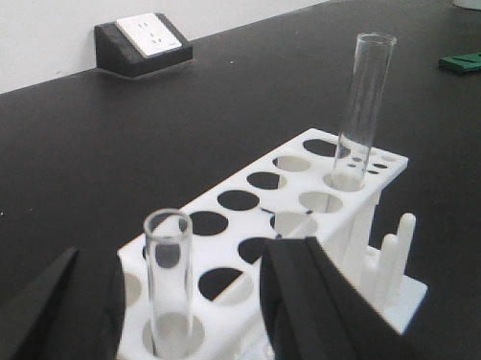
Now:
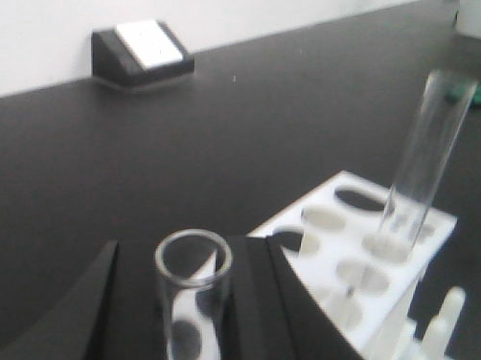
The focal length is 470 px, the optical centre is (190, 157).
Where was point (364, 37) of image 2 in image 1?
[360, 16]
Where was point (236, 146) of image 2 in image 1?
[231, 121]
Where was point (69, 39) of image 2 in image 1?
[73, 34]
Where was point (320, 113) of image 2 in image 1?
[313, 88]
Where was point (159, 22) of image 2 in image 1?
[158, 14]
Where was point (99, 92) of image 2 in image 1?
[103, 82]
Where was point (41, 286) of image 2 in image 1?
[58, 244]
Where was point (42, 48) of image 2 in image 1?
[49, 44]
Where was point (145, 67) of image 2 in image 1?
[146, 56]
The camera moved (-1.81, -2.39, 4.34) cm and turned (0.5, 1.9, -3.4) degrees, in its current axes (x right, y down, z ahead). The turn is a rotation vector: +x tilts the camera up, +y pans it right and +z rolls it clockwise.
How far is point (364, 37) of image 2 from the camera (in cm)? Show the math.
Match in image 1: (360, 16)
Lens distortion: small
Corrected for the turn = (360, 16) rotated by (-0.5, -1.9, 3.4) degrees = (350, 32)
Disparity in x = 350 - 364 = -14 px
Pixels from centre = 350 - 190 = 160 px
Depth = (focal length * move right - pixels from centre * move ahead) / disparity = (470 * (-1.81) - 160 * 4.34) / (-14) = (-850.7 - 694.4) / (-14) = -1545.1 / (-14) = 110.4 cm
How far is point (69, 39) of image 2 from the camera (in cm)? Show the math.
Match in image 1: (73, 34)
Lens distortion: small
Corrected for the turn = (73, 34) rotated by (-0.5, -1.9, 3.4) degrees = (64, 30)
Disparity in y = 30 - 39 = -9 px, too small to triangulate
Estimated depth ≈ 68.6 cm
